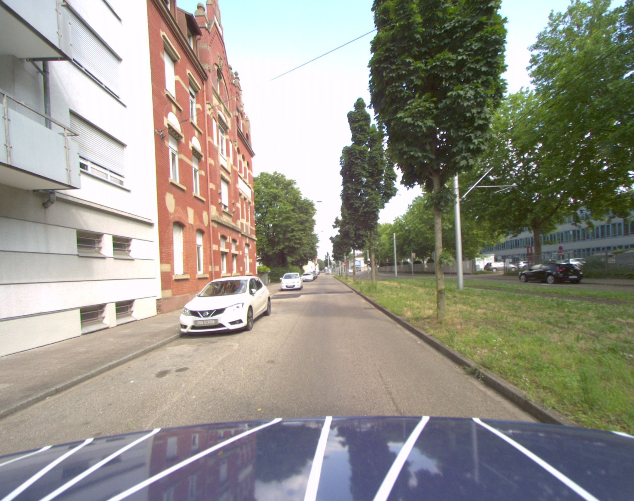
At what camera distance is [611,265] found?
20547mm

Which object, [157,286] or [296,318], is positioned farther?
[157,286]

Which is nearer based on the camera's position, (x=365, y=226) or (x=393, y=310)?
(x=393, y=310)

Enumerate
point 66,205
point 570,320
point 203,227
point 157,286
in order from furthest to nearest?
point 203,227 > point 157,286 > point 66,205 > point 570,320

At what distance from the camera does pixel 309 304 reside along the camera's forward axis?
14.0 metres

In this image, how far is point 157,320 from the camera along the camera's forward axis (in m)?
10.6

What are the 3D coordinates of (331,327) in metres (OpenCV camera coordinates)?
(0.43, 2.28, 8.27)

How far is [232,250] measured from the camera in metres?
20.1

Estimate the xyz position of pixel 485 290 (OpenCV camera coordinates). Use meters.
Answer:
(9.62, 2.31, 15.69)

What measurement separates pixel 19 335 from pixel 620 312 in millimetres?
14797

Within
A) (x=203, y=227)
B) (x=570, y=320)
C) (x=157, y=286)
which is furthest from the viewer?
(x=203, y=227)

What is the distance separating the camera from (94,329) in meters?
8.29

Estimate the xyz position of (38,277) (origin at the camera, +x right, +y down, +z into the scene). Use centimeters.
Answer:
(-627, 64, 675)

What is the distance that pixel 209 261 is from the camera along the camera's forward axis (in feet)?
53.4

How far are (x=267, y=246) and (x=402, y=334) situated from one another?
36.9 m

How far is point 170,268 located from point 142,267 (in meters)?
1.75

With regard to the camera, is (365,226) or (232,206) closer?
(365,226)

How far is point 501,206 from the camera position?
29.6m

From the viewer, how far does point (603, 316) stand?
7.03 meters

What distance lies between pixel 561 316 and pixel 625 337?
2566mm

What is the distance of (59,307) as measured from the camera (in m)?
7.16

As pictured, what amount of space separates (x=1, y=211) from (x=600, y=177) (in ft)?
99.9

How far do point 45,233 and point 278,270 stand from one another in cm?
3682
